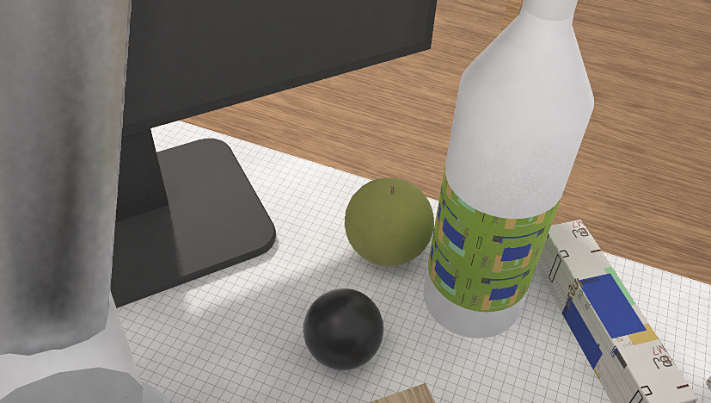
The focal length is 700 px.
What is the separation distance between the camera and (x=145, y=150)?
623 mm

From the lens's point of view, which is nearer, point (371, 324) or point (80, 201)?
point (80, 201)

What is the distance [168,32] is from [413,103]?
1.418 meters

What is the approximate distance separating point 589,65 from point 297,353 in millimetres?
1743

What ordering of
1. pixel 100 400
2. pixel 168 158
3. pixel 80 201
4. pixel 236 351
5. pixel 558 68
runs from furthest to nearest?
pixel 168 158 > pixel 236 351 > pixel 558 68 > pixel 100 400 > pixel 80 201

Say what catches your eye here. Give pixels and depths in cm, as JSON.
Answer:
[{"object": "bottle", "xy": [507, 167], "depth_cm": 45.4}, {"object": "ball", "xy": [343, 329], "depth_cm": 53.3}]

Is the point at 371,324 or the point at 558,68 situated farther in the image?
the point at 371,324

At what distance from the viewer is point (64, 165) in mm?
277

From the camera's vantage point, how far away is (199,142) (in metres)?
0.743

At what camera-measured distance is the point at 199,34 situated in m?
0.557

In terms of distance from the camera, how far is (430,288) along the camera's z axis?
1.971 feet

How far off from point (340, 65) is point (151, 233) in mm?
236

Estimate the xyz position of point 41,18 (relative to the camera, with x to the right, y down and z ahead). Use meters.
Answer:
(-0.105, -0.061, 0.234)

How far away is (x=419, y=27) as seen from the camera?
663mm

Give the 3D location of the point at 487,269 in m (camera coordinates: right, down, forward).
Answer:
(0.100, 0.051, 0.531)

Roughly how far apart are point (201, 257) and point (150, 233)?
0.190 feet

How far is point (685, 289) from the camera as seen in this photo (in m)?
0.644

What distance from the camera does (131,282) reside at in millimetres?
617
